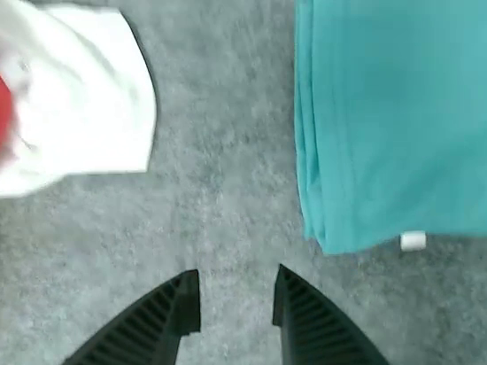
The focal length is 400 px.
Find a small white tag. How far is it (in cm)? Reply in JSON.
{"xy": [413, 241], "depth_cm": 24.1}
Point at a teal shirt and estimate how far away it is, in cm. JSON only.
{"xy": [401, 123], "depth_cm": 23.4}
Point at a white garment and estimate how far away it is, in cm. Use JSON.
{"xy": [73, 66], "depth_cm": 22.9}
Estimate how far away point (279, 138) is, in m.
0.24
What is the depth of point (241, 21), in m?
0.23
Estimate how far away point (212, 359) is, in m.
0.26
